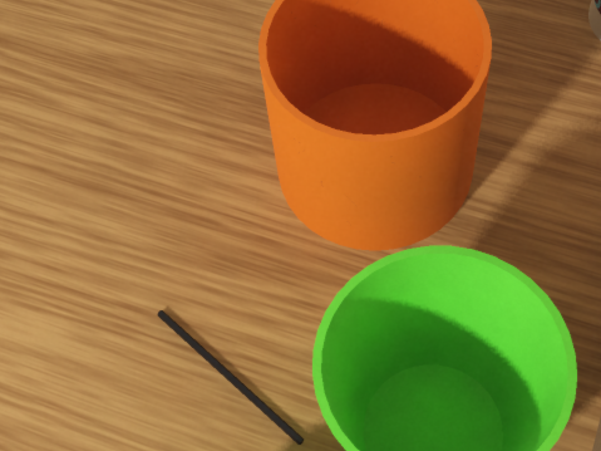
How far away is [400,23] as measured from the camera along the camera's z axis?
1.470 feet

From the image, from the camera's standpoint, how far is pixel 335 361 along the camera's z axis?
36.7cm

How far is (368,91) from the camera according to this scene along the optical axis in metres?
0.489

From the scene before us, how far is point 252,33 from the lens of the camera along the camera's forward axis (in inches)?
20.25

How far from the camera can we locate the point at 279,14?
41.1 centimetres

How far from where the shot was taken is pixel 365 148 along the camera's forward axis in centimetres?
38.1

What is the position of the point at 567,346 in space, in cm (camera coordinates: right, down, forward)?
(8.9, 4.0, 34.4)

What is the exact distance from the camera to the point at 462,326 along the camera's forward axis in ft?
1.301

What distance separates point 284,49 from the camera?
431 mm

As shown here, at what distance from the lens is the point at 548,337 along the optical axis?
0.355m
